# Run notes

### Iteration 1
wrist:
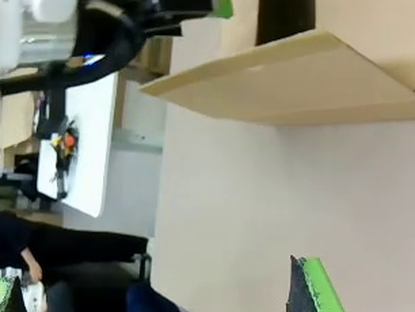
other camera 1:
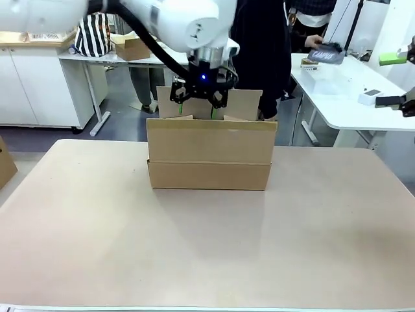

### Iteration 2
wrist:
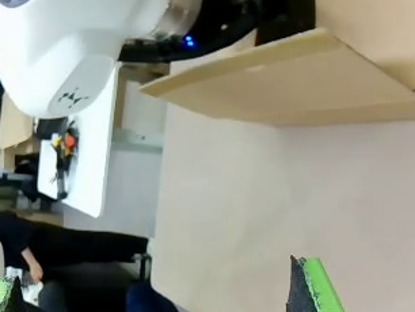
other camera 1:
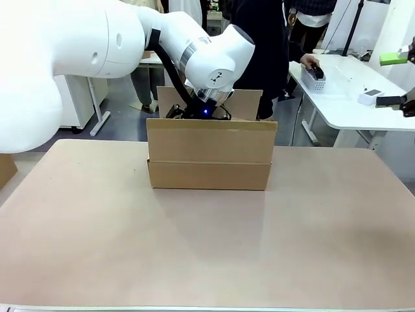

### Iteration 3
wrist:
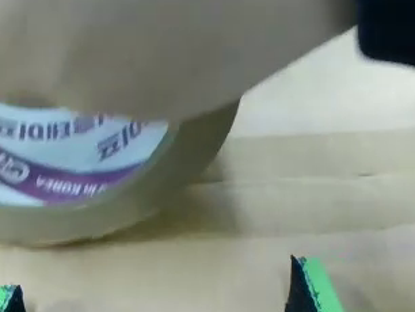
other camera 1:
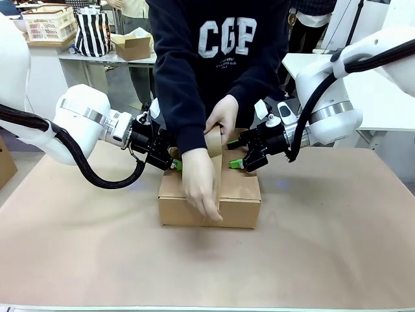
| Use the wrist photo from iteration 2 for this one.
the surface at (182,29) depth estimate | 44.8 cm |
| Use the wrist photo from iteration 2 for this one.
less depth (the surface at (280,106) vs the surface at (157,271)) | The surface at (280,106) |
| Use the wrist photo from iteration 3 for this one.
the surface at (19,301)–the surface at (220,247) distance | 6.8 cm |
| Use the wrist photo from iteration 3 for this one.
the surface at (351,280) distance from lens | 15.7 cm |
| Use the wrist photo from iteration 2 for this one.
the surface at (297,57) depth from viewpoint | 38.8 cm |
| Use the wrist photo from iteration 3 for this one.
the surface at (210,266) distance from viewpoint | 15.8 cm |
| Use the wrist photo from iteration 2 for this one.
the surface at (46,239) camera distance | 278.7 cm |
